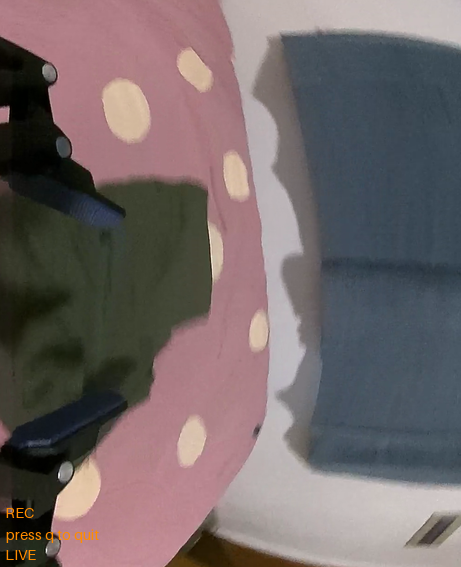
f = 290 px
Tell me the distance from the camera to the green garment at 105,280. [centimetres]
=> 31.3 cm
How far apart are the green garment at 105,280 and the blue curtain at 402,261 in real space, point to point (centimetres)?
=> 71.2 cm
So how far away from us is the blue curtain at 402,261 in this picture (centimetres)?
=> 66.9 cm
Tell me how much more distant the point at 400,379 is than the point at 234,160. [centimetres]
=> 14.7 cm
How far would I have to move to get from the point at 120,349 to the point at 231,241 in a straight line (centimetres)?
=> 34.0 cm
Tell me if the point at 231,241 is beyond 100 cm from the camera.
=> no
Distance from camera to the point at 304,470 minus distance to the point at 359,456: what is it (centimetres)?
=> 24.6 cm
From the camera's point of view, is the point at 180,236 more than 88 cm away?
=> no
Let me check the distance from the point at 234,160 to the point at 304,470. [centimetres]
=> 129.2 cm
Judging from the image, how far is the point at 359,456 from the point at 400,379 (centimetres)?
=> 36.7 cm
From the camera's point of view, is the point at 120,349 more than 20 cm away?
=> yes
